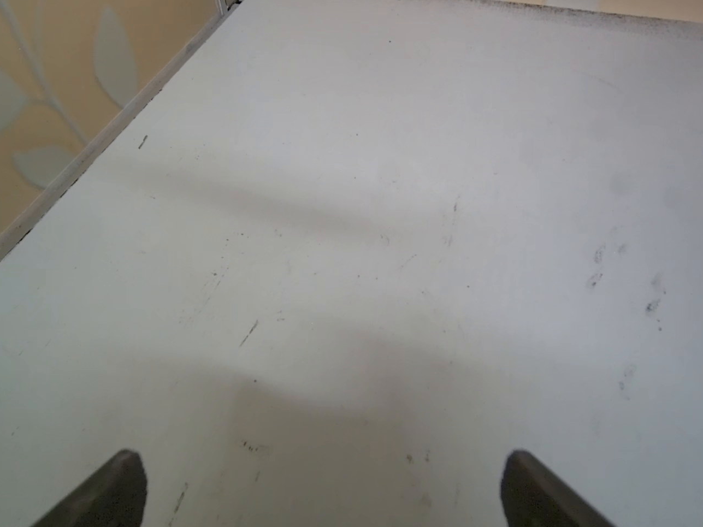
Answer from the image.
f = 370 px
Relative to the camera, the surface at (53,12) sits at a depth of 24 centimetres.
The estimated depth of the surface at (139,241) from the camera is 19 centimetres.
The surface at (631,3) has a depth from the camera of 34 centimetres.
